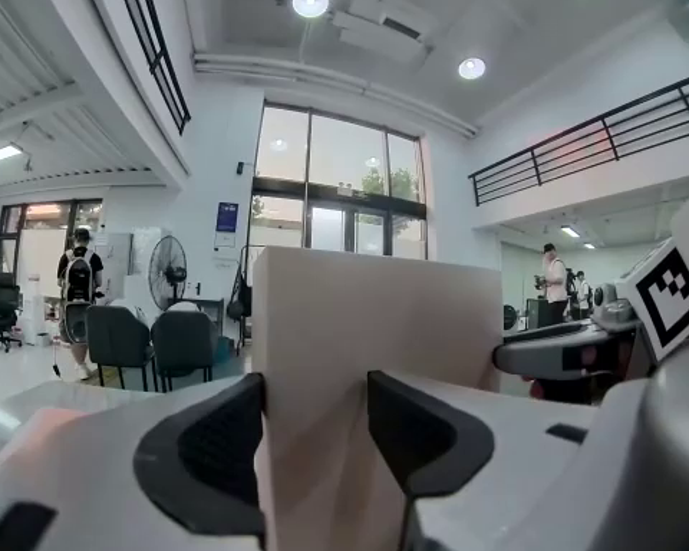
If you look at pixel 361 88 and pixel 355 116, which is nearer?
pixel 361 88

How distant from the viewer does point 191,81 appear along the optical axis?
2324mm

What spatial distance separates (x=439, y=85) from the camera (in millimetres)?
3735

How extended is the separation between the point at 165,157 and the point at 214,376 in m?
2.576

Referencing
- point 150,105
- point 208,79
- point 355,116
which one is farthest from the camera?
point 355,116

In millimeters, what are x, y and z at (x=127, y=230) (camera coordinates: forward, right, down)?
(2148, -3063, -638)

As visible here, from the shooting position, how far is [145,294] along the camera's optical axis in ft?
6.547

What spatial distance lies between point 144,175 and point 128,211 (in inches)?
23.09

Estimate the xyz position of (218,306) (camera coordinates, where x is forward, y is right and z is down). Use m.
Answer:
(2.582, -1.660, 0.427)

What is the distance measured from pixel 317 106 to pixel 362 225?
2.548 meters

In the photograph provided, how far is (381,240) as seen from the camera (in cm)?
404.5

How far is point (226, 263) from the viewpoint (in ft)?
9.017

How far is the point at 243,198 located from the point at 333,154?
1.939 metres

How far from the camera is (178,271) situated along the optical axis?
178.0 cm

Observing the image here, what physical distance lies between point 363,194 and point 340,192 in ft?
1.481

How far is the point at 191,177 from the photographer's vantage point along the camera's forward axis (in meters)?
2.550

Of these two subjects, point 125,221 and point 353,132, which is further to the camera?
point 353,132

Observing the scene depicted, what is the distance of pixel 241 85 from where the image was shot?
283.8 centimetres

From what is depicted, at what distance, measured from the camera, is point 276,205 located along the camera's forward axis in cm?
329.8

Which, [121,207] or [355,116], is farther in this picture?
[355,116]

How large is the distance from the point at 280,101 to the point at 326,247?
299.2 centimetres

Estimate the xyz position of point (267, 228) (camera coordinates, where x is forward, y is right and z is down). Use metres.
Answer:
(3.234, -1.203, -0.743)

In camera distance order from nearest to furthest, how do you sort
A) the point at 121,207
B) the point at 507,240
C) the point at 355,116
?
the point at 121,207 < the point at 355,116 < the point at 507,240
